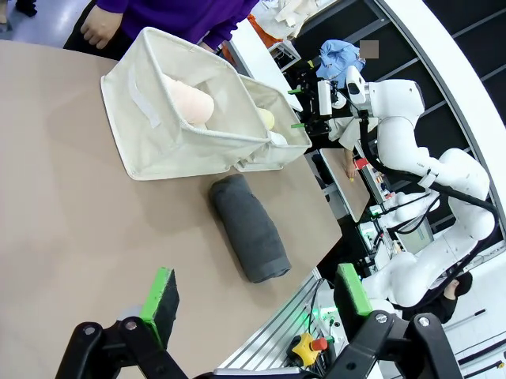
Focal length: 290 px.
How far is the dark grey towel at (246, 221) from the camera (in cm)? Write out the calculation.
Actual span ≈ 19.7 cm
Opposite edges: (226, 178), (272, 277)
Span in pixels = √((272 − 226)² + (277 − 178)²) = 109 px
Distance = focal length × actual span ÷ span in pixels = 290 × 19.7 ÷ 109 = 52.4 cm
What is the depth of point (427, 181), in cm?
61.5
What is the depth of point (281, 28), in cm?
193.7
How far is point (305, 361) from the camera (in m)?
0.71
